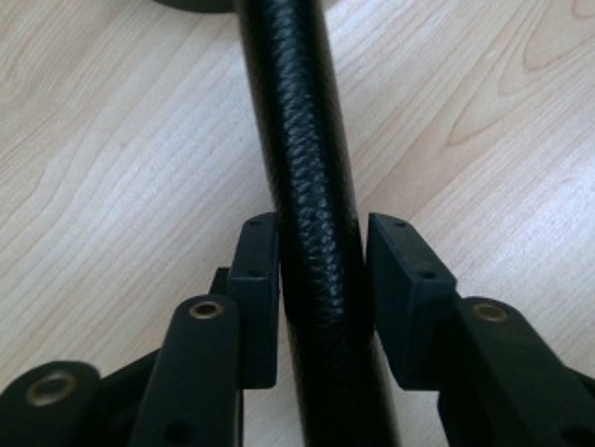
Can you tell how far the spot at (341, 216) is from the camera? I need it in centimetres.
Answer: Approximately 9.7 centimetres
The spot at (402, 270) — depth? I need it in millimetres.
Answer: Approximately 80 millimetres
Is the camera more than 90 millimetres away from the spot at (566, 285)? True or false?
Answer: True
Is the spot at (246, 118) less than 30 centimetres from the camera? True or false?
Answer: True
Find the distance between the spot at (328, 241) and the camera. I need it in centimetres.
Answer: Approximately 9.5 centimetres
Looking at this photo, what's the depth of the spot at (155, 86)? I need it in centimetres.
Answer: Approximately 18.7 centimetres
